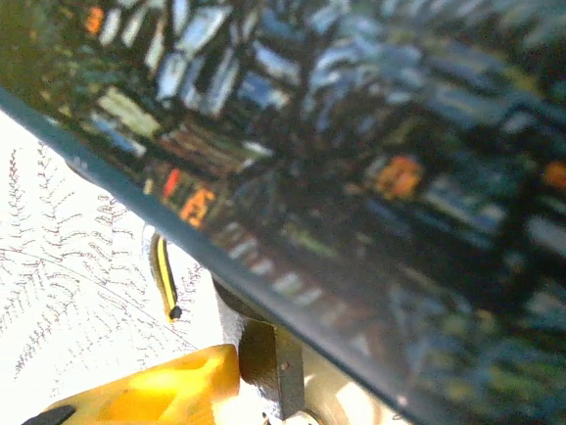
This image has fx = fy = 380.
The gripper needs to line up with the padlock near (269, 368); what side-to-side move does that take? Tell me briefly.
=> 12 mm to the left, more or less.
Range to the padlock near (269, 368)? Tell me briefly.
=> Somewhere near 92 mm.
